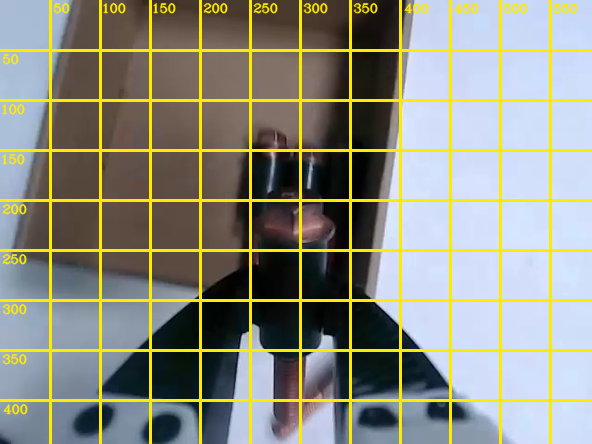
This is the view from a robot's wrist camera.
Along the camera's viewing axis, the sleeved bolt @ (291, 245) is 111mm out.
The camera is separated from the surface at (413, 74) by 238mm.
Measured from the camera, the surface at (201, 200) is 225mm away.
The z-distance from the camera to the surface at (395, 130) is 176mm.
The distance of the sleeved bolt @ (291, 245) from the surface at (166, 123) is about 154mm.
